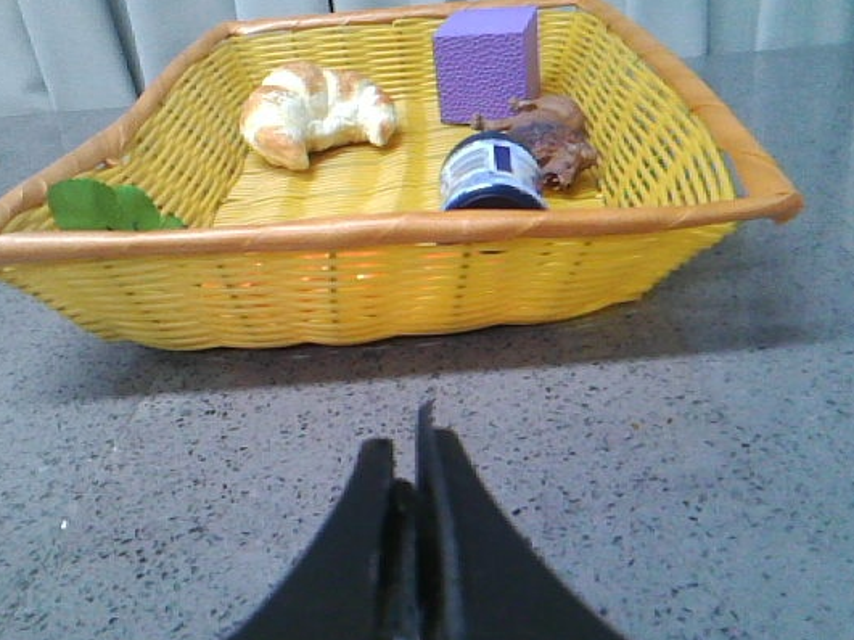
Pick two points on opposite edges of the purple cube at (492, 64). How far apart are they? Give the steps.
Actual size ≈ 6.6 cm
Edge pixels: (436, 67), (537, 62)
Size in the image = √((537 − 436)² + (67 − 62)²) = 101 px
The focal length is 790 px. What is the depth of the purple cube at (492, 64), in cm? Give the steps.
Distance = focal length × actual size / size in the image = 790 × 6.6 / 101 = 51.6 cm
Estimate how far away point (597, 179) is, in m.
0.428
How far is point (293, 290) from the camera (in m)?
0.273
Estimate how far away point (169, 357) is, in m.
0.324
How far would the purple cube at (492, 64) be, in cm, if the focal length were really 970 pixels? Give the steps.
Distance = focal length × actual size / size in the image = 970 × 6.6 / 101 = 63.4 cm
